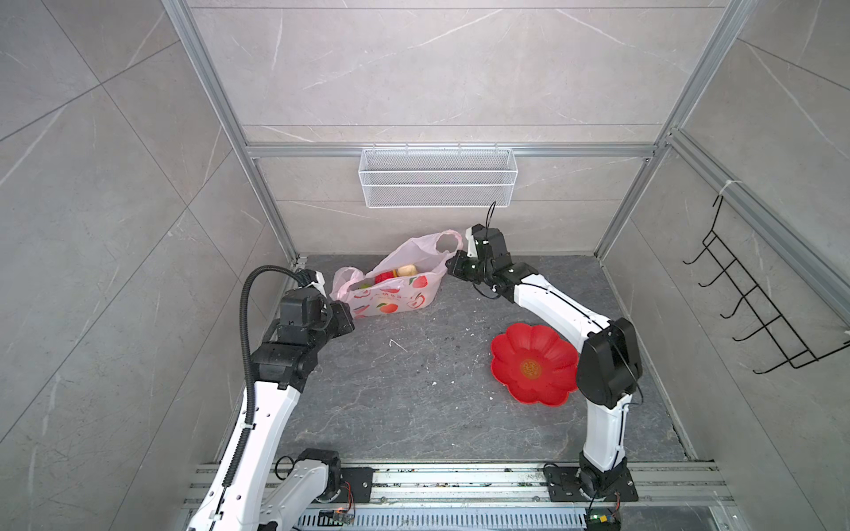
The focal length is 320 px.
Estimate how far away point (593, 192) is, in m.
1.06
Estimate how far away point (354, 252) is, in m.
1.26
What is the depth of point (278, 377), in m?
0.46
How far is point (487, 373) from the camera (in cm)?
93.5
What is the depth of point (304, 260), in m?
1.24
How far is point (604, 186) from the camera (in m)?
1.05
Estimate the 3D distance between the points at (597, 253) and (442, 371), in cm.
79.0
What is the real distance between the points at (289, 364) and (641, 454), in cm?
85.4
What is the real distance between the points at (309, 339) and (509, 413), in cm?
57.9
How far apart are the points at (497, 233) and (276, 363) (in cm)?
48.4
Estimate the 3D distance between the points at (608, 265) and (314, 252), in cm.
114.6
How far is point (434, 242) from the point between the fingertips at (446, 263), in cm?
8.1
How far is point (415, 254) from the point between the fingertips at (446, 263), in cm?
11.7
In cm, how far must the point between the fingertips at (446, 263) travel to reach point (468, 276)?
12.3
